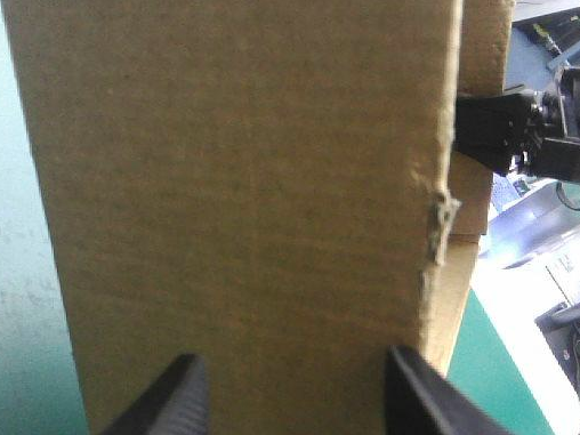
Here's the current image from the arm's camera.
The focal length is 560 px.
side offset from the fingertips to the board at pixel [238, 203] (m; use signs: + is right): -0.013
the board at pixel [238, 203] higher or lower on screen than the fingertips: higher
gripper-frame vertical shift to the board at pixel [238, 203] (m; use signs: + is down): -0.038
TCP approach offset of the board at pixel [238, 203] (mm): 14
